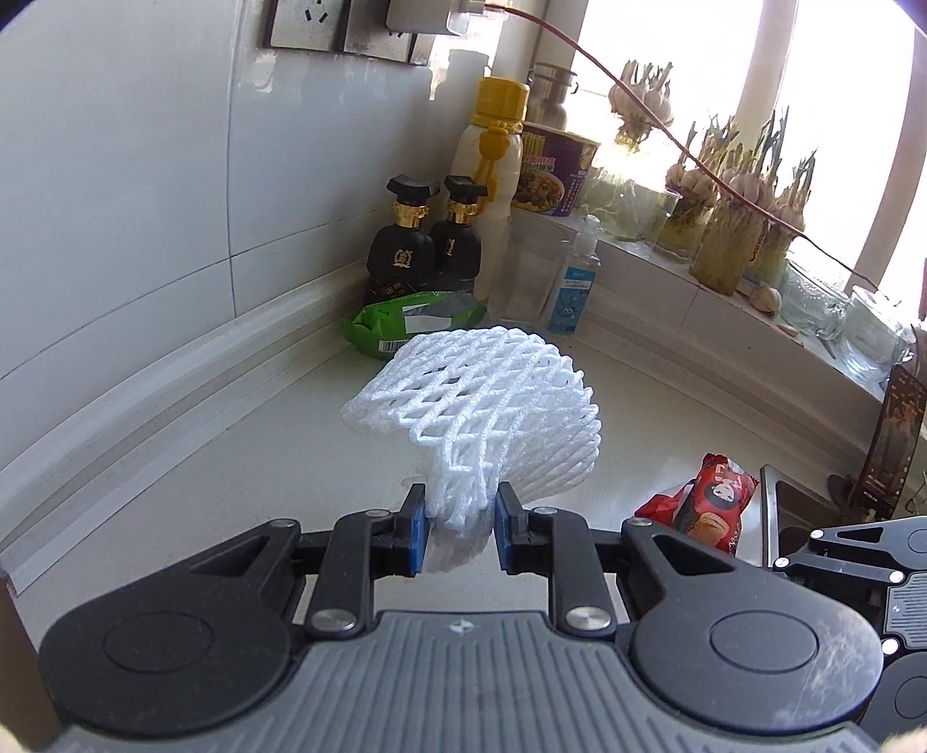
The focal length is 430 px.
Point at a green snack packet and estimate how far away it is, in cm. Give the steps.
Pixel: (381, 328)
Opposite edges: (351, 343), (472, 295)
Size in the image = sqrt((472 - 351)^2 + (343 - 295)^2) = 130 px
Real size: about 10.9 cm
Depth = focal length * real size / size in the image = 430 * 10.9 / 130 = 36.1 cm
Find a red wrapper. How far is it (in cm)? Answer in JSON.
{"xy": [706, 508], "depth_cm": 24.6}
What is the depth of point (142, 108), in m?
0.14
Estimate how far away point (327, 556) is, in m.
0.08
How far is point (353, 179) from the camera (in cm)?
31.7
